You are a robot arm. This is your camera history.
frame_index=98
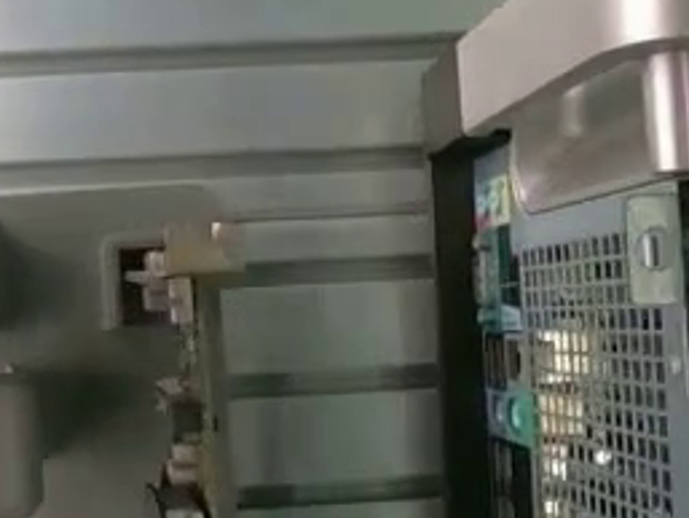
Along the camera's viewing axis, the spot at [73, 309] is 361 mm out.
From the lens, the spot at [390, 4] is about 395 mm away.
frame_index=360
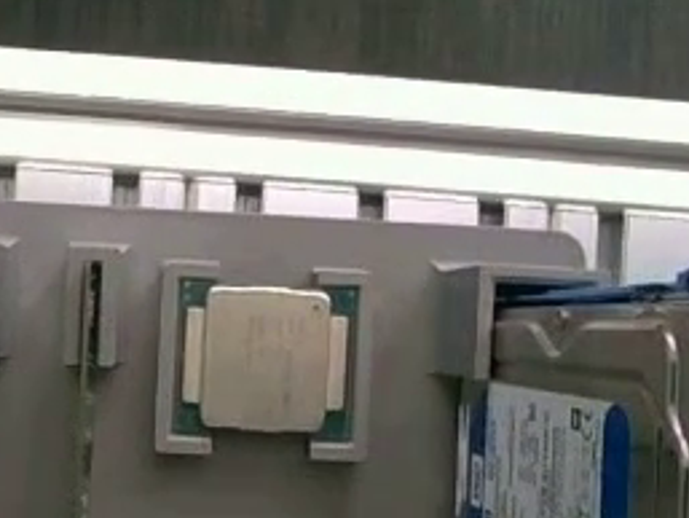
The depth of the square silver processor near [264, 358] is 319 mm.
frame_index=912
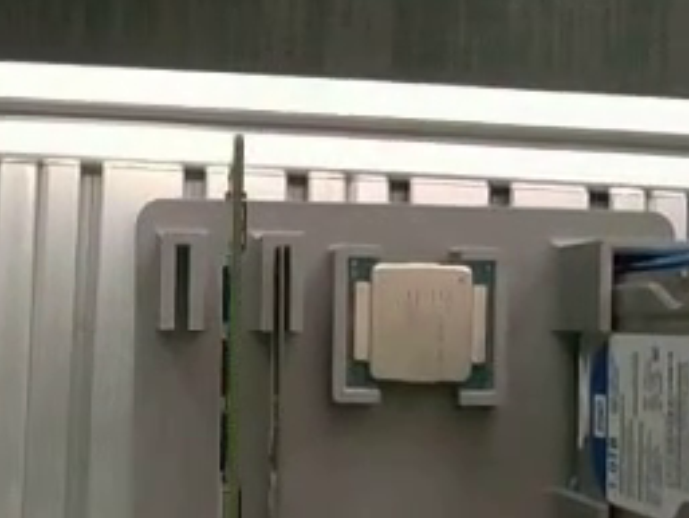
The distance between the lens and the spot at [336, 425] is 402 mm.
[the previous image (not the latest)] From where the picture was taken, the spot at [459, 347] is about 322 mm away.
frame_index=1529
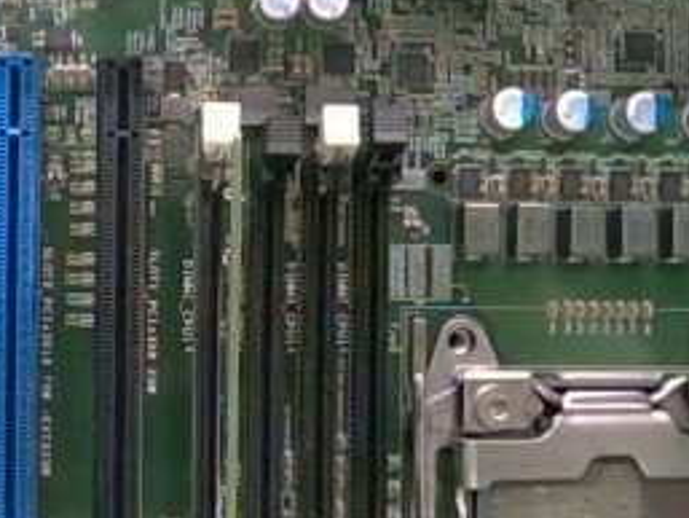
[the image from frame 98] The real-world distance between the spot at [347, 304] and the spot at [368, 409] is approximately 38 mm.
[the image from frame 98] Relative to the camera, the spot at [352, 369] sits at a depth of 384 mm.
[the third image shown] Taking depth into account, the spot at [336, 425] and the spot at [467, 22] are 983 mm apart.
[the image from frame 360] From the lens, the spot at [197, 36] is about 1175 mm away.
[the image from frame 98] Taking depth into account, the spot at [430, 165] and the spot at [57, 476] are 169 mm apart.
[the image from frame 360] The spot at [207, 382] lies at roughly 316 mm from the camera.
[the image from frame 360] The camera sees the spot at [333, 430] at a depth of 325 mm.
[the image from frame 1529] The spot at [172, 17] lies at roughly 209 mm from the camera.
